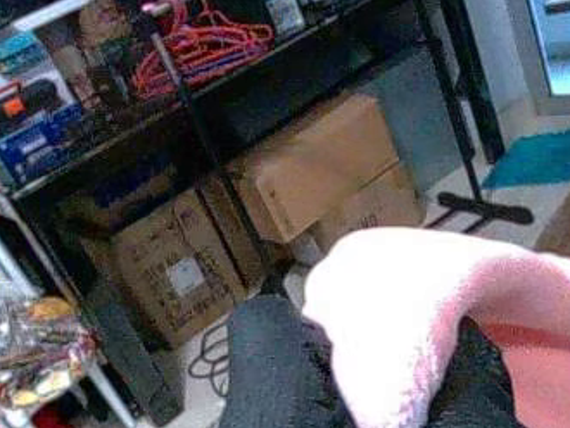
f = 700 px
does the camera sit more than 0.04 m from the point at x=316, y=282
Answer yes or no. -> yes
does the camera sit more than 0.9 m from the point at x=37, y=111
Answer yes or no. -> yes
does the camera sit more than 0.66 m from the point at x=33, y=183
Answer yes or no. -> yes
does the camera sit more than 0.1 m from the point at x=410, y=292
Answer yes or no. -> no
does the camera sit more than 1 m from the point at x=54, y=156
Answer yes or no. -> yes
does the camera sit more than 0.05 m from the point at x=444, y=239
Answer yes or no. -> yes
